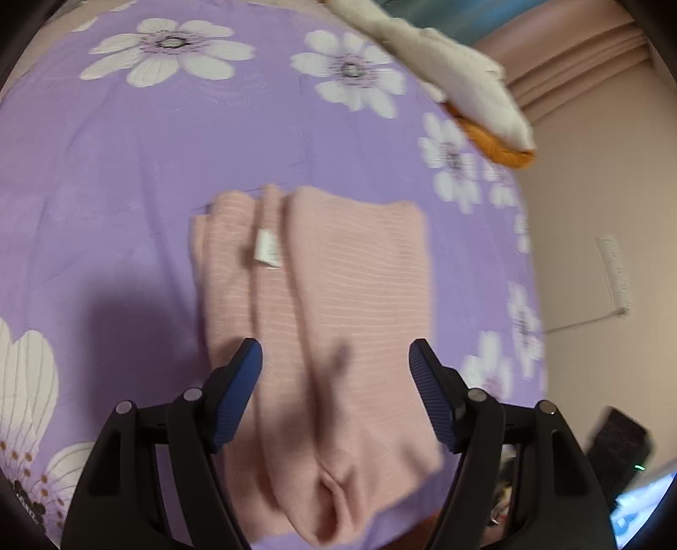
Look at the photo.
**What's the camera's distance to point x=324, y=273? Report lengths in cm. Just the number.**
16.8

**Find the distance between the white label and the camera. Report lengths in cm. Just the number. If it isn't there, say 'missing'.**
15.4

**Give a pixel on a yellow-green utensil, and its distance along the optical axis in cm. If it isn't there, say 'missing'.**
missing

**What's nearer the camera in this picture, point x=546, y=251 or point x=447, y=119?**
point x=447, y=119

